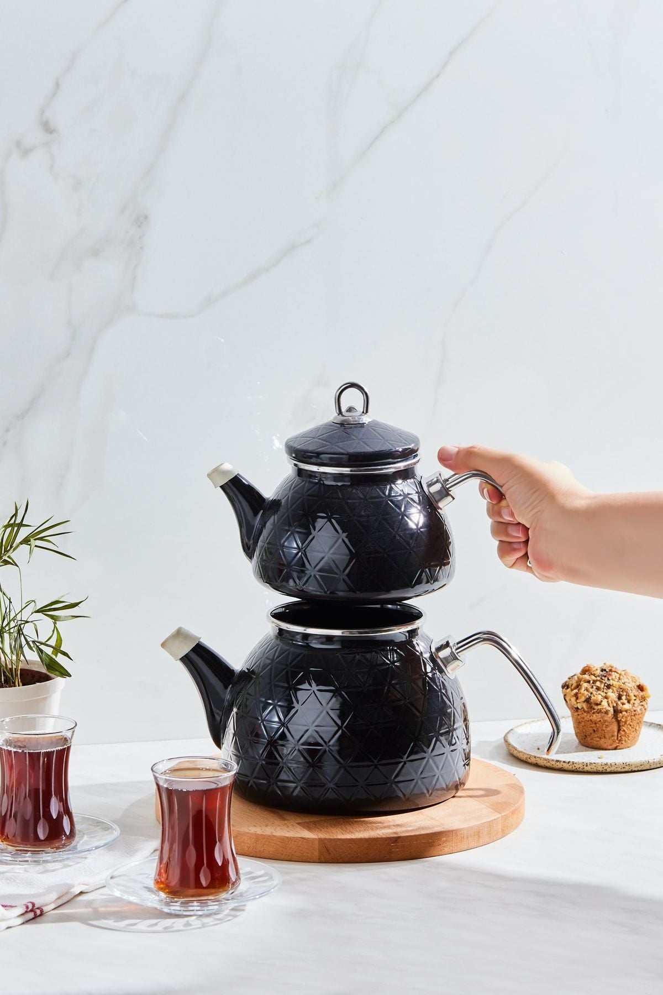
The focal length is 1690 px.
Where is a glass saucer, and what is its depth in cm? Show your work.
Pixel: (148, 895)
Edges: (109, 889), (277, 886)
Span in pixels = sqrt((277 - 109)**2 + (889 - 886)**2) = 168 px
True span ~ 11.6 cm
Distance from the camera = focal length * true span / span in pixels = 1690 * 11.6 / 168 = 116.7 cm
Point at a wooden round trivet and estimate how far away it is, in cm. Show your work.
Pixel: (388, 831)
Edges: (235, 845), (523, 809)
Span in pixels = sqrt((523 - 235)**2 + (845 - 809)**2) = 290 px
True span ~ 21.1 cm
Distance from the camera = focal length * true span / span in pixels = 1690 * 21.1 / 290 = 123.0 cm
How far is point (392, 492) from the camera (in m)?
1.26
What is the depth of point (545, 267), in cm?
157.4
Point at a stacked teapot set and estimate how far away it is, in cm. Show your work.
Pixel: (347, 631)
Edges: (344, 813), (350, 383)
Span in pixels = sqrt((350 - 344)**2 + (813 - 383)**2) = 430 px
True span ~ 31.8 cm
Distance from the camera = focal length * true span / span in pixels = 1690 * 31.8 / 430 = 125.0 cm
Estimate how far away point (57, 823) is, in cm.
121.5
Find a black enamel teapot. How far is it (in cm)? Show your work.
Pixel: (343, 706)
Edges: (203, 697), (558, 721)
Span in pixels = sqrt((558 - 203)**2 + (721 - 697)**2) = 356 px
True span ~ 26.2 cm
Distance from the camera = focal length * true span / span in pixels = 1690 * 26.2 / 356 = 124.4 cm
